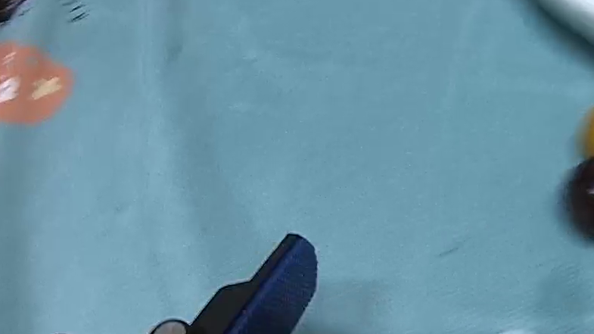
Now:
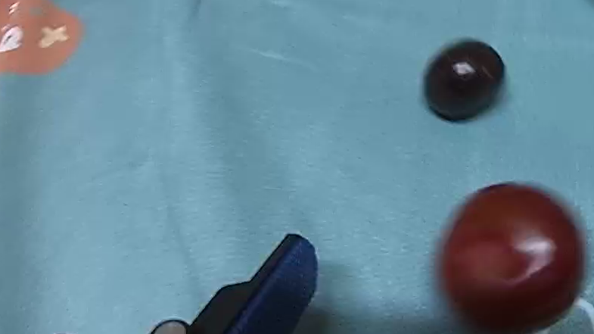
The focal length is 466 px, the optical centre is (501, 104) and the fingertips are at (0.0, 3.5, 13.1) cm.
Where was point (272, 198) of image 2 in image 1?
[237, 239]
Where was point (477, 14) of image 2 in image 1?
[432, 56]
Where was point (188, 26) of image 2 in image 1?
[168, 76]
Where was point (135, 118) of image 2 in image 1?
[120, 165]
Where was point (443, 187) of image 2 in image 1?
[392, 228]
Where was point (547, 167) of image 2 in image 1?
[492, 207]
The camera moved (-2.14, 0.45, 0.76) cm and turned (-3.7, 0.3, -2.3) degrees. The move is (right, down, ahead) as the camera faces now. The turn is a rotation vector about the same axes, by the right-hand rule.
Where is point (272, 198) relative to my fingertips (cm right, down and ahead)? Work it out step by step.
Match in image 1: (237, 239)
Lens distortion: too large to triangulate
Depth ≈ 13.6 cm
Right of the camera ≈ -7.4 cm
Down from the camera ≈ 3.0 cm
From the fingertips = (right, down, depth) - fingertips = (-7.4, 3.0, 13.6) - (0.0, 3.5, 13.1) = (-7.4, -0.5, 0.5) cm
Between the fingers? no
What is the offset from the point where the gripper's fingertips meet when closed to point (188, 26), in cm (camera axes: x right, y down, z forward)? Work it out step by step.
Match in image 1: (168, 76)
Lens distortion: too large to triangulate
Depth ≈ 17.3 cm
Right of the camera ≈ -14.1 cm
Down from the camera ≈ -3.5 cm
From the fingertips = (right, down, depth) - fingertips = (-14.1, -3.5, 17.3) - (0.0, 3.5, 13.1) = (-14.1, -7.0, 4.2) cm
Between the fingers? no
